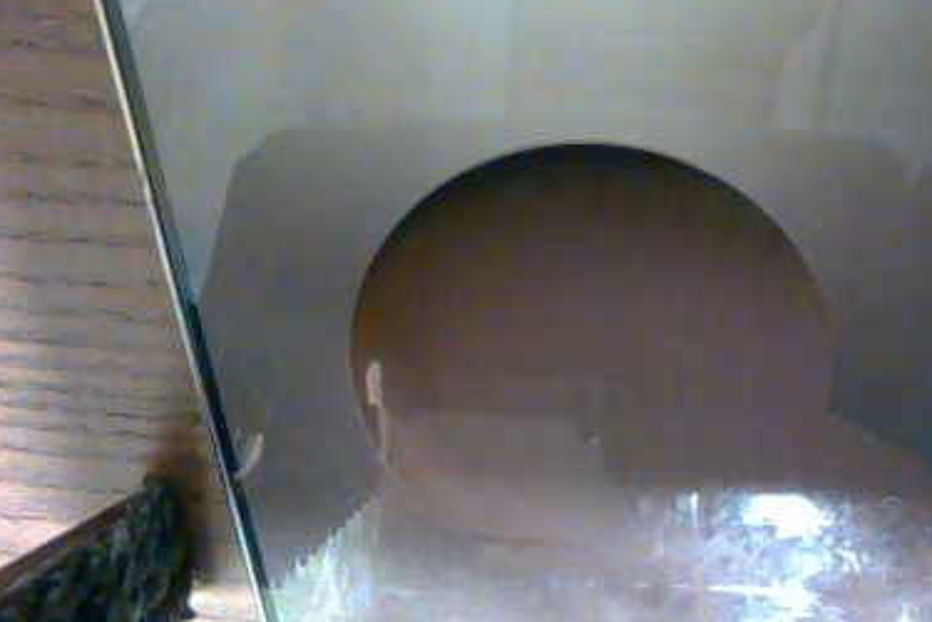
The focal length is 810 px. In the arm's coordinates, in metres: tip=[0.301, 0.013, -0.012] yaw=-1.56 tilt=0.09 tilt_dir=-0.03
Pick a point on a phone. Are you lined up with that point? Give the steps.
Phone: at (587, 75)
Going straight down, the gripper lands at: (582, 546)
Gap right in the image ~ 0.000 m
Gap up in the image ~ 0.056 m
Image right, in the arm's axes = (cos(yaw), sin(yaw)) = (cos(-1.56), sin(-1.56)) = (0.011, -1.000)
Image up, in the arm's axes = (-sin(yaw), cos(yaw)) = (1.000, 0.011)
Move = gap right * image right + gap up * image up = 0.000 * (0.011, -1.000) + 0.056 * (1.000, 0.011) = (0.056, 0.001) m
Target = tip + move = (0.301, 0.013) + (0.056, 0.001) = (0.357, 0.014) m
Length of the move = sqrt(0.056**2 + 0.001**2) = 0.056 m
Lined up (within 0.02 m)? 0.056 >= 0.02, so no
